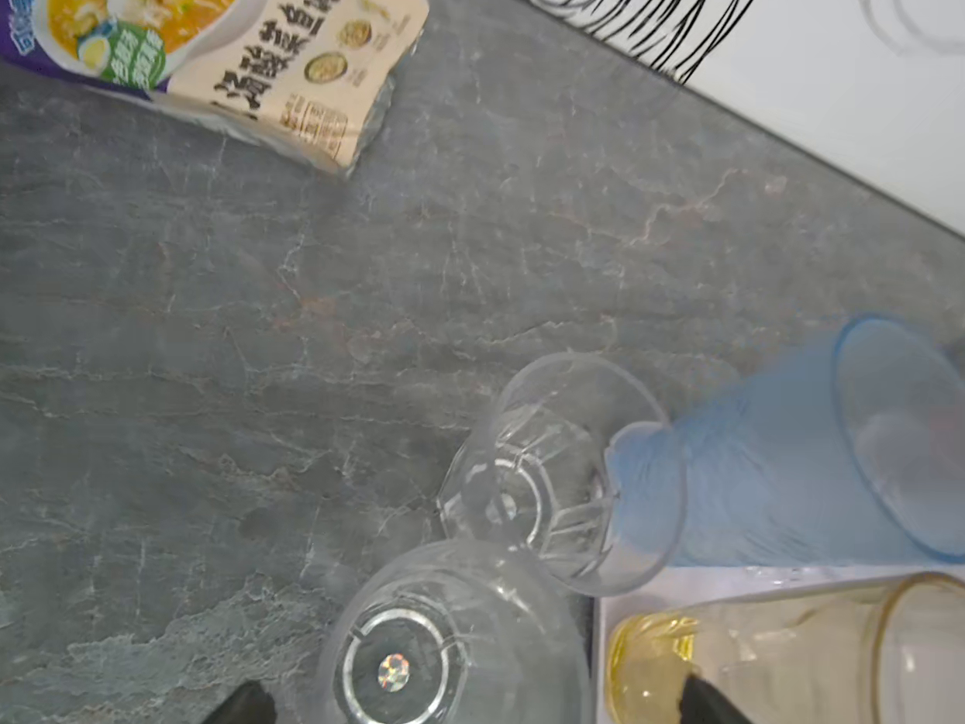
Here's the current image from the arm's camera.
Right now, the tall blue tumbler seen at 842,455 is 13.4 centimetres from the gripper tips.
